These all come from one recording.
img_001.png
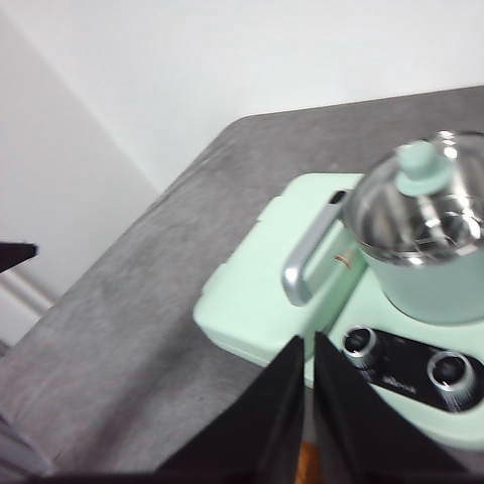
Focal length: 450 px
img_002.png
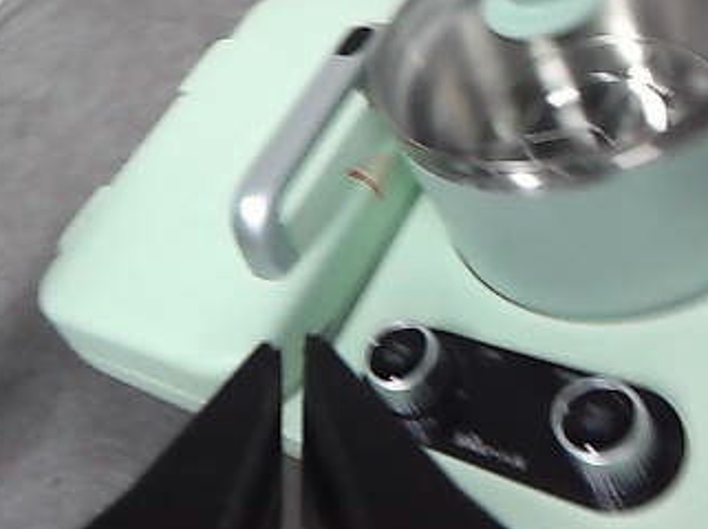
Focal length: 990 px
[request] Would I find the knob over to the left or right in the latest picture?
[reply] Right
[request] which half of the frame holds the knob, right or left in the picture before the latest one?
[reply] Right
